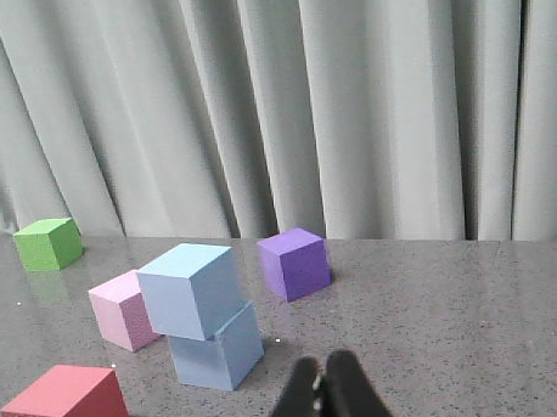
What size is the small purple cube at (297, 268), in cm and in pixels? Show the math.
Actual size ≈ 7.8 cm
Edge pixels: (285, 233), (306, 295)
Size in the image = sqrt((306 - 285)^2 + (295 - 233)^2) = 65 px
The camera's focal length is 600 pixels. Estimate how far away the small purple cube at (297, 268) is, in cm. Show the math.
Distance from the camera = focal length * actual size / size in the image = 600 * 7.8 / 65 = 72.0 cm
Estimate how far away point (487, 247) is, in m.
0.743
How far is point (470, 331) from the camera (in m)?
0.574
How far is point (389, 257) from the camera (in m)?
0.759
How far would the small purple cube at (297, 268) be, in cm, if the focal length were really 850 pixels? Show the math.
Distance from the camera = focal length * actual size / size in the image = 850 * 7.8 / 65 = 102.0 cm
